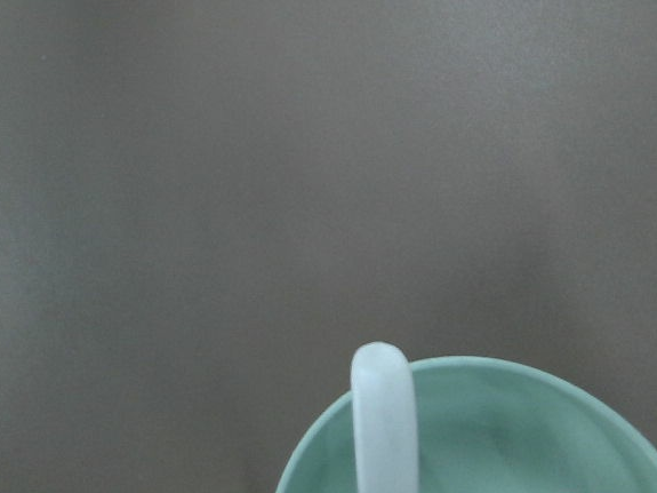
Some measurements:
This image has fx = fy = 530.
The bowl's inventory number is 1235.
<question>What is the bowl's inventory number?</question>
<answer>It is 1235.</answer>
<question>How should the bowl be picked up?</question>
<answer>Grip it gently by the rim and keep it level.</answer>
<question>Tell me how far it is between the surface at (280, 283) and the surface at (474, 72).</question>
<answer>0.133 m</answer>
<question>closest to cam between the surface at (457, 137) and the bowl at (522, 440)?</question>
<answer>the bowl at (522, 440)</answer>
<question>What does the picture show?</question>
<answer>A pale green bowl, partly out of frame, sits on a plain grey-brown surface, with a white rounded-end object extending over it.</answer>
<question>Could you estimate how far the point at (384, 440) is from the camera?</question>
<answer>0.127 m</answer>
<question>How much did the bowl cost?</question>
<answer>The photo can't tell me that.</answer>
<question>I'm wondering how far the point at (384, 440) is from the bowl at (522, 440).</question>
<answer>0.098 m</answer>
